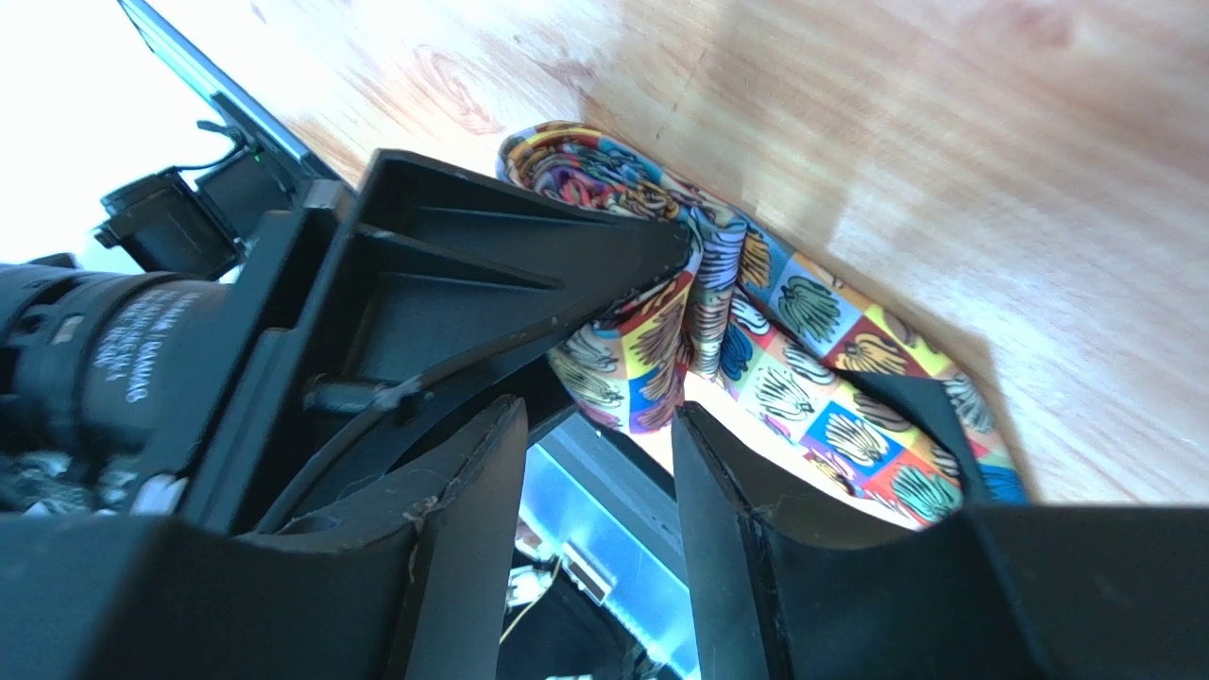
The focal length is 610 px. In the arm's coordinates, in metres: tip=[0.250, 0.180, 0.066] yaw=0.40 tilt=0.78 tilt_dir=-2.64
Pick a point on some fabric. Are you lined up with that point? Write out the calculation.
Fabric: at (753, 322)
Where the gripper would land if lowered straight down: (714, 299)
Error right in the picture ~ 0.011 m
Error up in the picture ~ -0.002 m
Picture right, in the arm's axes = (cos(yaw), sin(yaw)) = (cos(0.40), sin(0.40)) = (0.921, 0.389)
Picture up, in the arm's axes = (-sin(yaw), cos(yaw)) = (-0.389, 0.921)
Move = error right * picture right + error up * picture up = 0.011 * (0.921, 0.389) + (-0.002) * (-0.389, 0.921) = (0.011, 0.002) m
Goal = tip + move = (0.250, 0.180) + (0.011, 0.002) = (0.261, 0.182) m
Length of the move = sqrt(0.011**2 + 0.002**2) = 0.011 m
Lined up (within 0.02 m)? 0.011 < 0.02, so yes
